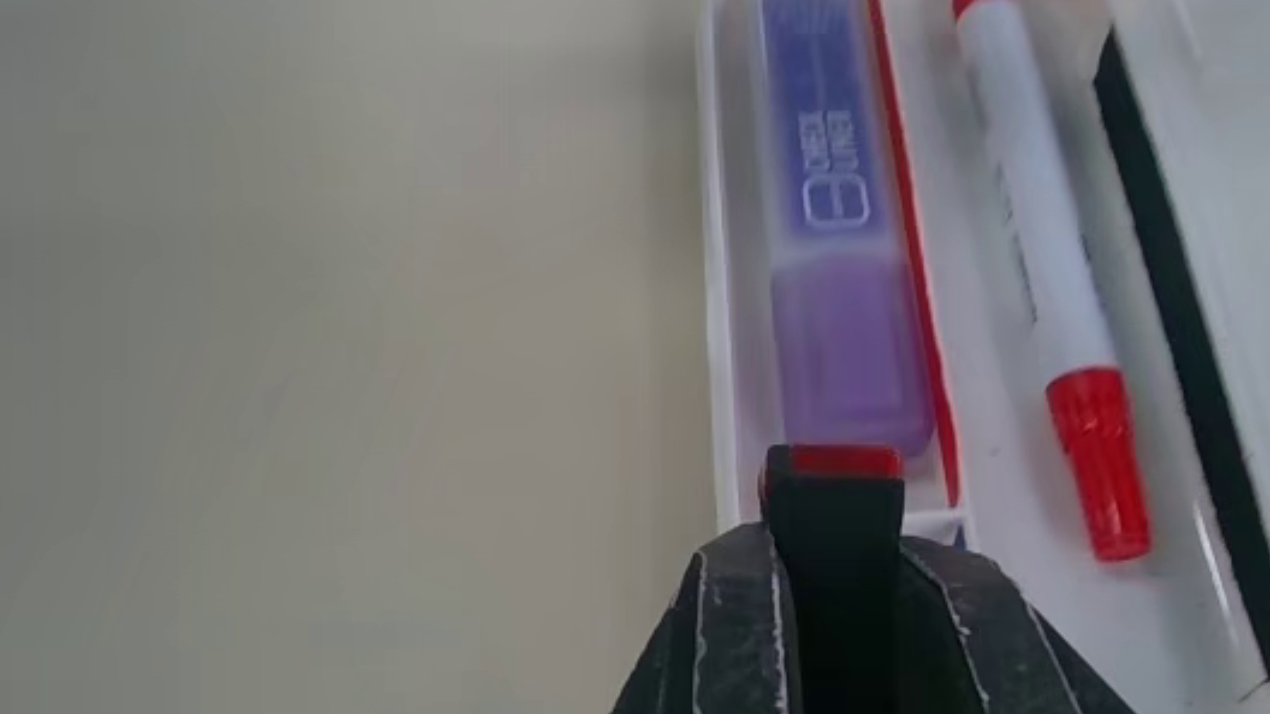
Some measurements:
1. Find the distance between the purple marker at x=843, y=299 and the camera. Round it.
I'd say 17 centimetres.
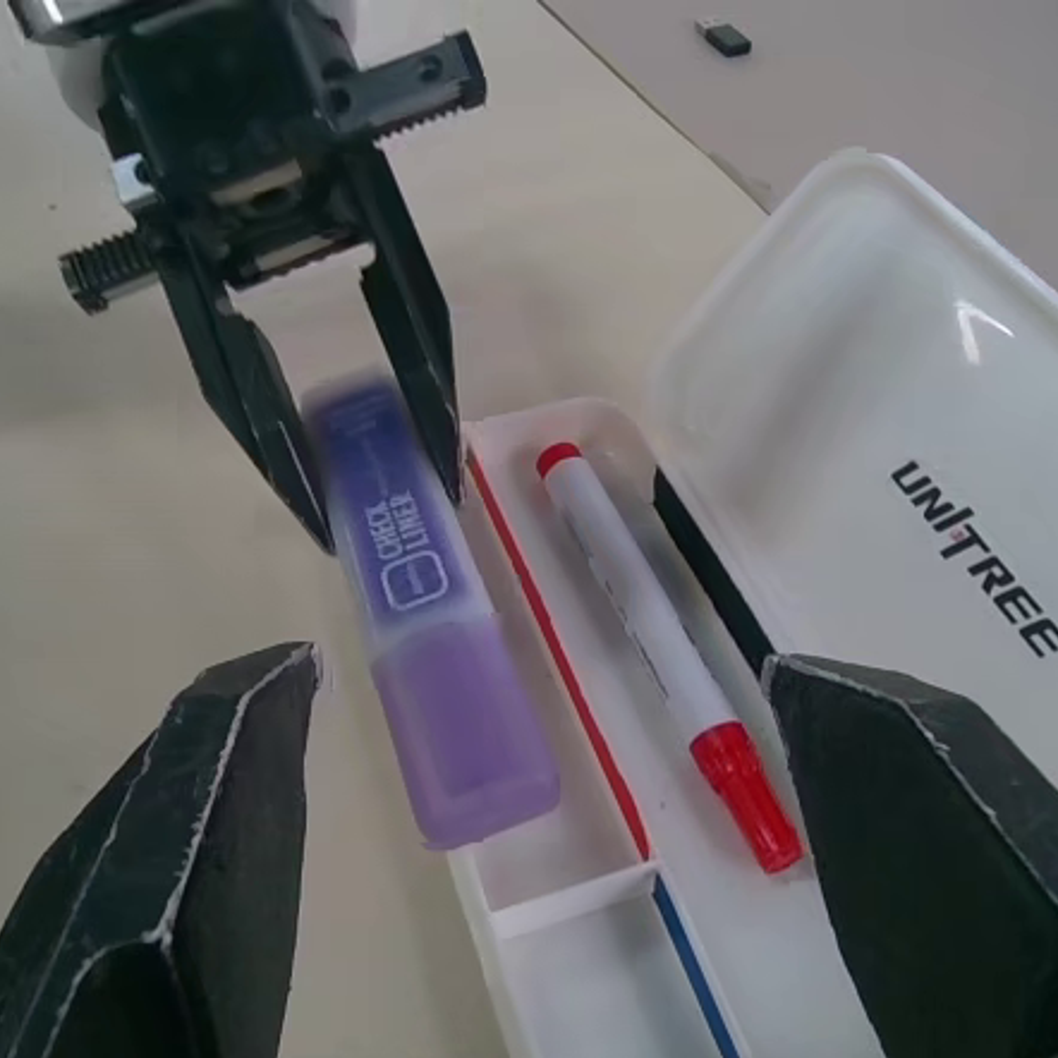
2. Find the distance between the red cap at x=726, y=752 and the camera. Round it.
I'd say 21 centimetres.
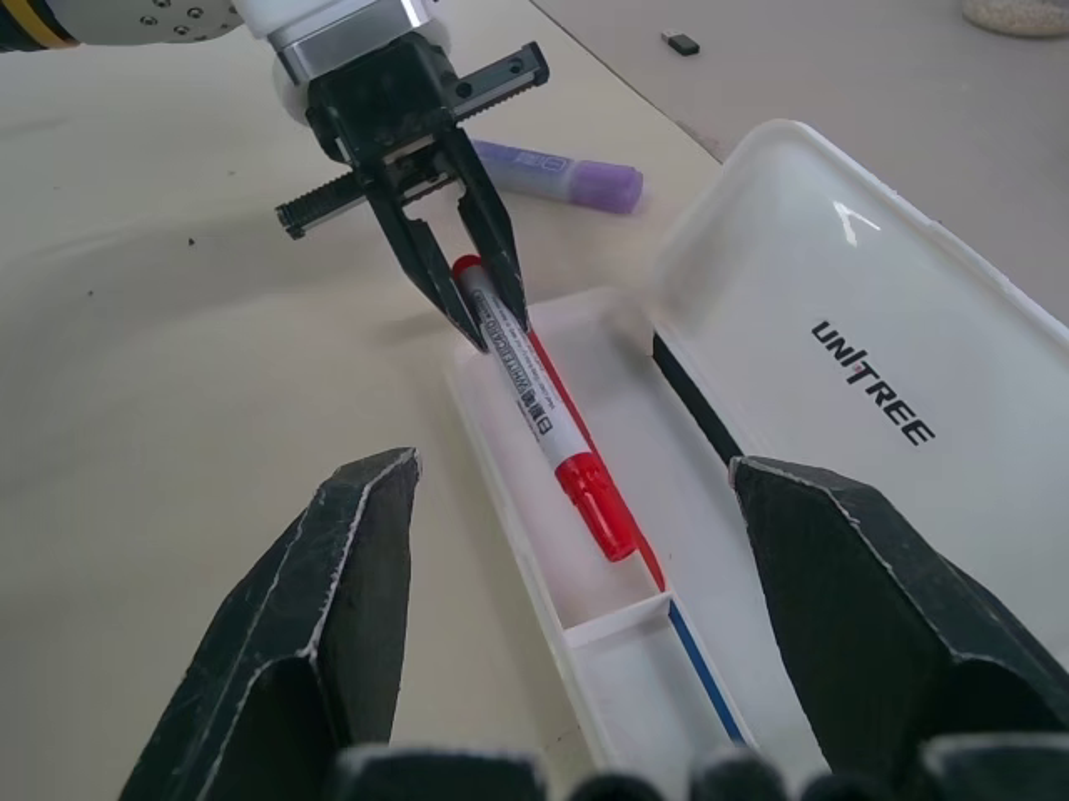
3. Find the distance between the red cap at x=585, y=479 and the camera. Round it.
I'd say 20 centimetres.
